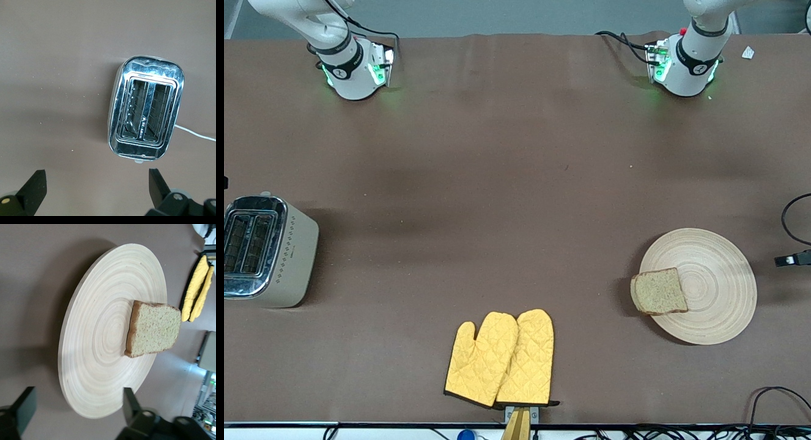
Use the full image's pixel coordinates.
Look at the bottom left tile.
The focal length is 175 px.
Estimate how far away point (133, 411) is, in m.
0.116
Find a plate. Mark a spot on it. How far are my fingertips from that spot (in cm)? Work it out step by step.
Where the fingertips would meet: pixel (79, 399), depth ≈ 16.4 cm
Plate: pixel (97, 345), depth ≈ 30.9 cm
Forward = object depth - fingertip depth = 30.9 - 16.4 = 14.5 cm
Right of the fingertips ≈ 2.3 cm
Down from the fingertips ≈ -4.1 cm
Straight-line distance = √(forward² + right² + down²) = √(14.5² + 2.3² + (-4.1)²) = 15.2 cm
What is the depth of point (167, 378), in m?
0.723
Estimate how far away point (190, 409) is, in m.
1.495
